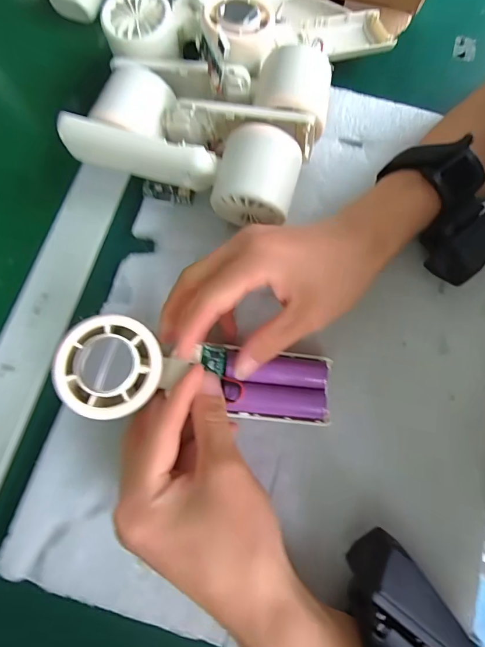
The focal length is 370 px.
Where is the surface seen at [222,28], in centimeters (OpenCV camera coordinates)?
(-1.4, -21.5, 23.9)

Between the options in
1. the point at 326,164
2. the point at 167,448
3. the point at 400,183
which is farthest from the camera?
the point at 326,164

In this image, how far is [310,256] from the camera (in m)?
0.201

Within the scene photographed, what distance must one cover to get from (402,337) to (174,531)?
7.49 inches

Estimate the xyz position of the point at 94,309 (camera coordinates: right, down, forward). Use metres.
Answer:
(-0.111, -0.014, 0.277)

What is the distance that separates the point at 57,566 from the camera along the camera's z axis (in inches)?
9.29

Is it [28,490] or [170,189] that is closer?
[28,490]

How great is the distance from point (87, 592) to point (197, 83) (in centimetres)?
34.0

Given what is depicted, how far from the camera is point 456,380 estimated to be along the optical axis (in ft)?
0.857

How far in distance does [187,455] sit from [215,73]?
0.252 meters

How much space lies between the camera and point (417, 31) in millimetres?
343

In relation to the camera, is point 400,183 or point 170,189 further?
point 170,189

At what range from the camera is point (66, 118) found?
0.765ft

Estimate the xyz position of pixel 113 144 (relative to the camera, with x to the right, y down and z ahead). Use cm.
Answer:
(-8.9, -12.7, 24.2)

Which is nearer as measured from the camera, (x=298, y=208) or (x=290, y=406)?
(x=290, y=406)

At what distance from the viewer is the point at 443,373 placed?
26.2 cm

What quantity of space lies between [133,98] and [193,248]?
0.127 meters

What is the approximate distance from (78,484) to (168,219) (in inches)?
7.40

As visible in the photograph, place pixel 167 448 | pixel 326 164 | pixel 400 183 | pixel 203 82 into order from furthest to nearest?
pixel 326 164 → pixel 203 82 → pixel 400 183 → pixel 167 448

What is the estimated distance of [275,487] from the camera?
247mm

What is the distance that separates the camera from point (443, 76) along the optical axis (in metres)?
0.375

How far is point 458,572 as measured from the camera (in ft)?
0.792

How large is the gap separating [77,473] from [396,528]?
0.663 feet
